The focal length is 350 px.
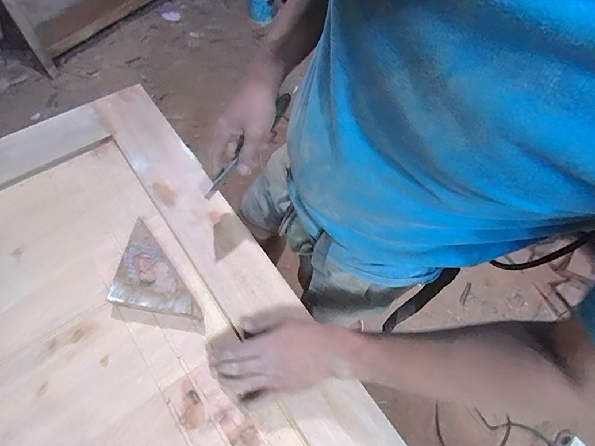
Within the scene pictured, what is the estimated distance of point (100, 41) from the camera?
7.465 ft

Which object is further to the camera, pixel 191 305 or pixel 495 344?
pixel 191 305

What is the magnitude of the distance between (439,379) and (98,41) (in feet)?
9.105

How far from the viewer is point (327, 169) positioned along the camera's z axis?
372 mm

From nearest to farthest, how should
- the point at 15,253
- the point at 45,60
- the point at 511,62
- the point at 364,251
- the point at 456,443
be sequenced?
the point at 511,62 → the point at 364,251 → the point at 15,253 → the point at 456,443 → the point at 45,60

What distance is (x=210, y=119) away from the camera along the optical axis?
82.94 inches

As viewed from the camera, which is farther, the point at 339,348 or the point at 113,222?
the point at 113,222

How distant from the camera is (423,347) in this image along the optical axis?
1.221ft

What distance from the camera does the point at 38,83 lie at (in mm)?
2029

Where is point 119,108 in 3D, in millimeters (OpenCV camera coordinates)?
(-349, -224, 671)

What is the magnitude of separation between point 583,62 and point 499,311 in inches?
58.63

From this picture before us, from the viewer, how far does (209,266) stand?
541 mm

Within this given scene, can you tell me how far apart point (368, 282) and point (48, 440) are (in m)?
0.461

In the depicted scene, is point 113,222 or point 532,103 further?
point 113,222

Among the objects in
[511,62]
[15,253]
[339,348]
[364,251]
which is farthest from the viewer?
[15,253]

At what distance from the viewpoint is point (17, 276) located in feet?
1.668

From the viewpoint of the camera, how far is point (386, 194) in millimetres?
337

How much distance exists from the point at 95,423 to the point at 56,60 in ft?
8.161

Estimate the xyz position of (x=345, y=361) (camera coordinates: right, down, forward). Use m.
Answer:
(0.055, 0.161, 0.416)

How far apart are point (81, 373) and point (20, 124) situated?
2.113 meters

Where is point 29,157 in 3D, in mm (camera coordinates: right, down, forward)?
(-476, -115, 595)

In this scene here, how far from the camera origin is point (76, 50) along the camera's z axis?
2195 millimetres

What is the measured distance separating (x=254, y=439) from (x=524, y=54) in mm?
482
